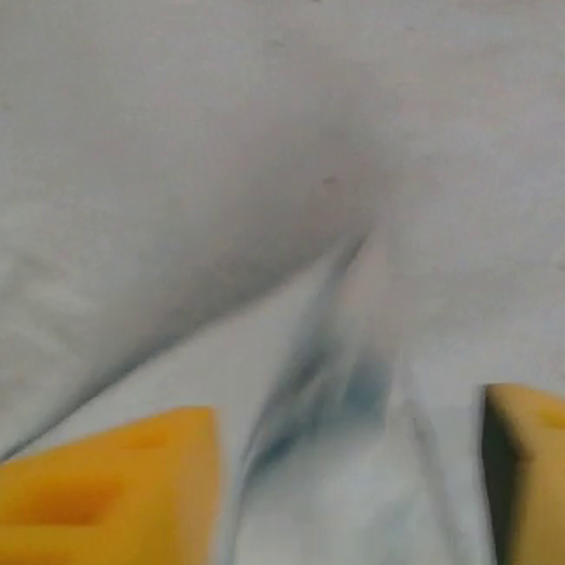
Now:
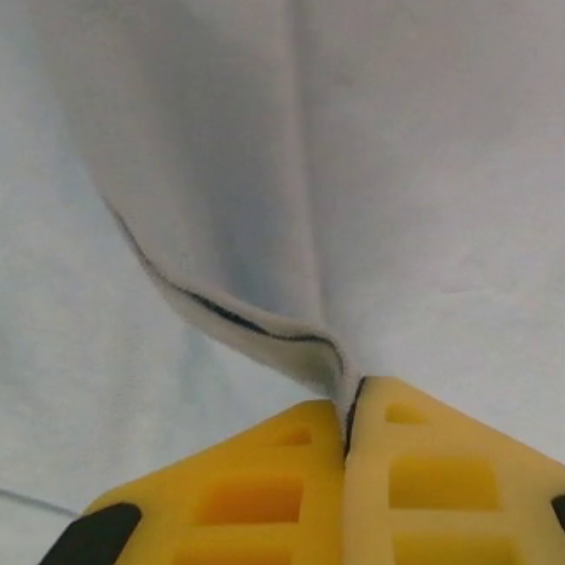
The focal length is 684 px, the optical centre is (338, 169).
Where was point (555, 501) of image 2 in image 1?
on the gripper
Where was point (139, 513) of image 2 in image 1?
on the gripper
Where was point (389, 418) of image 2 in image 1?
on the gripper
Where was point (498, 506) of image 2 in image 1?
on the gripper
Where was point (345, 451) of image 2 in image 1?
on the gripper
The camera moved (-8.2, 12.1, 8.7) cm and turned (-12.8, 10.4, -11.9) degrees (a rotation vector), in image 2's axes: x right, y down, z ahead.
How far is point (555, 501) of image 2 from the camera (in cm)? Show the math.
In image 1: it moves with the camera, so can't triangulate
Estimated depth: about 6.1 cm
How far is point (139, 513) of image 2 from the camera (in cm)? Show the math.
In image 1: it moves with the camera, so can't triangulate
Estimated depth: about 6.2 cm
